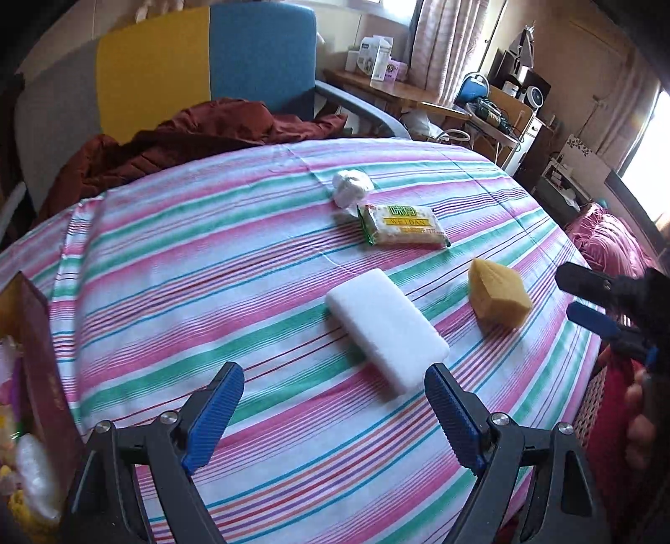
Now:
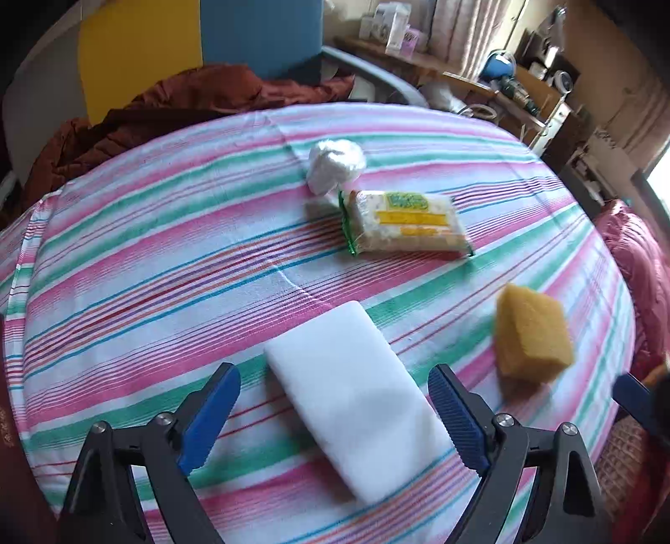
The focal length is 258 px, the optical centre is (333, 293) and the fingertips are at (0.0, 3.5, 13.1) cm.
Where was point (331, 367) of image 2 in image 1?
[371, 303]
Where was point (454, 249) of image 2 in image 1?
[436, 242]
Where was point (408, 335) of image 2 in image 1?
[411, 293]
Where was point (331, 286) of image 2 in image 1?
[359, 264]
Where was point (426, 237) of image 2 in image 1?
[417, 234]
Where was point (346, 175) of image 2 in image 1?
[363, 195]
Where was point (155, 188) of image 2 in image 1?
[211, 198]
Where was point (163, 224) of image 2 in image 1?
[228, 224]
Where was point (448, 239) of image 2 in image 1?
[432, 235]
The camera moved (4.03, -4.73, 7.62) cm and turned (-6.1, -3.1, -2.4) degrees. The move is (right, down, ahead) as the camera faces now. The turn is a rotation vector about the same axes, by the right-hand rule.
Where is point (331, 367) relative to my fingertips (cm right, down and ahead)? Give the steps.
In image 1: (371, 303)
Lens distortion: small
With the camera's turn undone = (371, 303) rotated by (6.1, 3.1, 2.4) degrees = (386, 277)
Shift in y = 277 − 367 = -90 px
Pixels from centre = 277 − 293 = -16 px
Depth = (focal length × move down − pixels from centre × move ahead) / shift = (258 × (-4.73) − (-16) × 7.62) / (-90) = (-1220.34 − (-121.92)) / (-90) = -1098.42 / (-90) = 12.2 cm
Right of the camera = (x − centre x) × depth / focal length = (331 − 333) × 12.2 / 258 = -0.1 cm
Down from the camera = (y − centre y) × depth / focal length = (367 − 293) × 12.2 / 258 = 3.5 cm
From the fingertips = (right, down, depth) − fingertips = (-0.1, 3.5, 12.2) − (0.0, 3.5, 13.1) = (-0.1, 0.0, -0.9) cm
Between the fingers? yes
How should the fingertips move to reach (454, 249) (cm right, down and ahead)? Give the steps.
In image 1: (436, 242)
Lens distortion: small
With the camera's turn undone = (436, 242) rotated by (6.1, 3.1, 2.4) degrees = (458, 216)
Shift in y = 216 − 249 = -33 px
Pixels from centre = 216 − 293 = -77 px
Depth = (focal length × move down − pixels from centre × move ahead) / shift = (258 × (-4.73) − (-77) × 7.62) / (-33) = (-1220.34 − (-586.74)) / (-33) = -633.6 / (-33) = 19.2 cm
Right of the camera ≈ 9.9 cm
Down from the camera ≈ -3.6 cm
From the fingertips = (right, down, depth) − fingertips = (9.9, -3.6, 19.2) − (0.0, 3.5, 13.1) = (9.9, -7.1, 6.1) cm
Between the fingers? no
